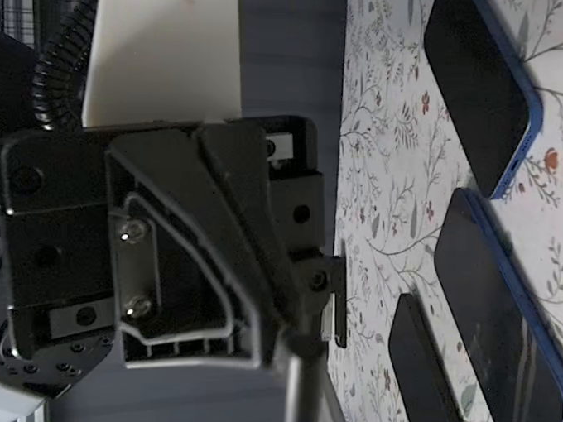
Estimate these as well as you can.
When the point at 416,234 and the point at 143,121 are compared by distance to the camera, the closer is the point at 143,121.
Looking through the camera, the point at 31,303 is about 17.9cm away.
As far as I can tell, the point at 290,362 is 11.1cm from the camera.
